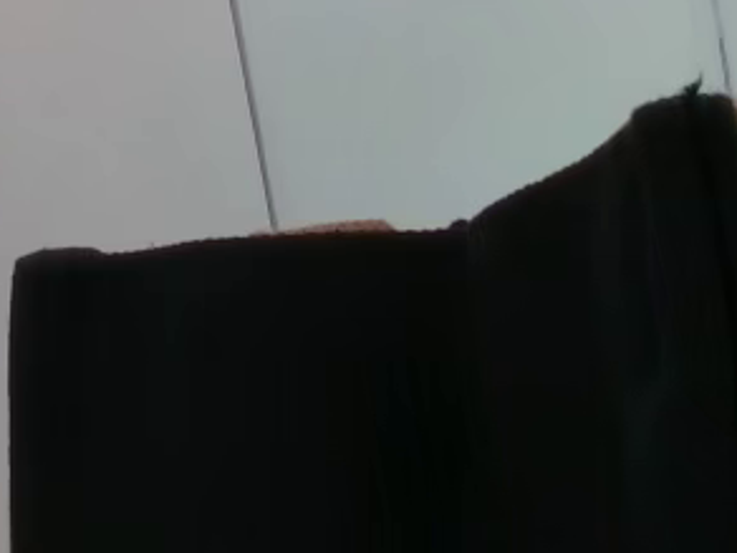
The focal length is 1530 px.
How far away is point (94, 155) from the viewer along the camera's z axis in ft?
1.980

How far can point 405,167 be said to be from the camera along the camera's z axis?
720 millimetres

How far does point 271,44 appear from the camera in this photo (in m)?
0.669

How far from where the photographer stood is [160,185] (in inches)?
24.61

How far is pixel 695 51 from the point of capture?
36.03 inches

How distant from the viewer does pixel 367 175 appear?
703 mm

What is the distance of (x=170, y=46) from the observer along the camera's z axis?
632mm

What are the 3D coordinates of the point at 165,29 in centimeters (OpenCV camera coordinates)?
(-8.3, -10.1, 63.0)

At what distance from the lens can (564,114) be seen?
0.810 meters

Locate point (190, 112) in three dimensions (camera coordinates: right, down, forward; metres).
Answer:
(-0.073, -0.068, 0.637)

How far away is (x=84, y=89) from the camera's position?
0.600m
